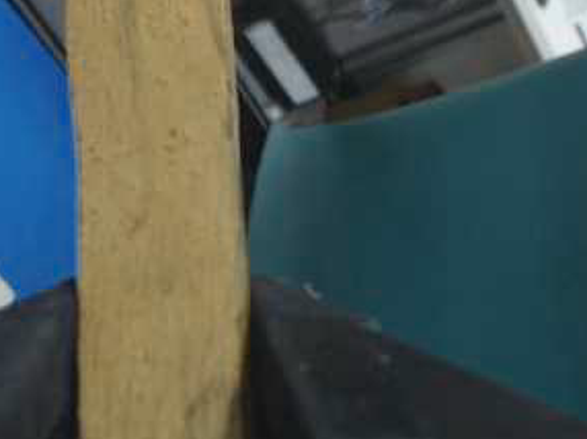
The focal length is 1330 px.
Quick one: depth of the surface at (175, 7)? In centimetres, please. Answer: 14.7 cm from the camera.
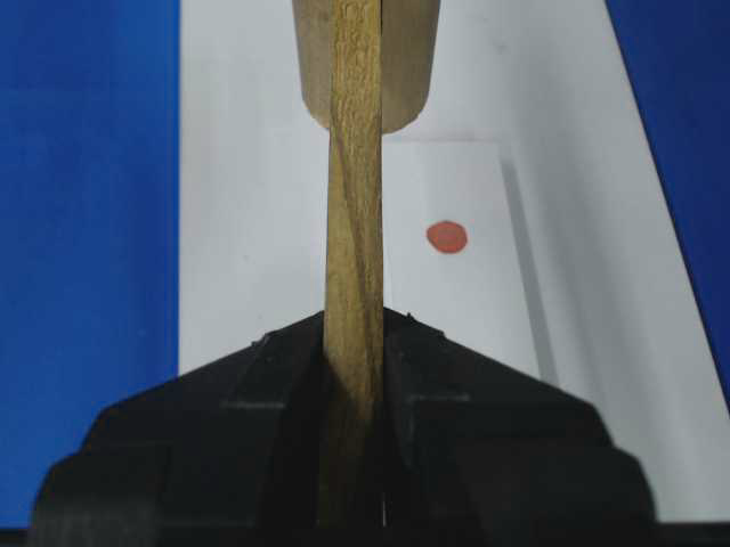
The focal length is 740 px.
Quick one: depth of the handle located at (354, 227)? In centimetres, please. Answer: 12.7 cm from the camera.
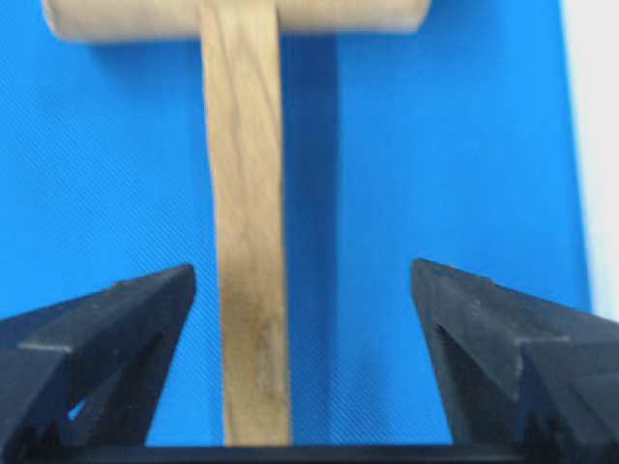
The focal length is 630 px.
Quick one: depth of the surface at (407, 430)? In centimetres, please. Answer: 18.1 cm from the camera.
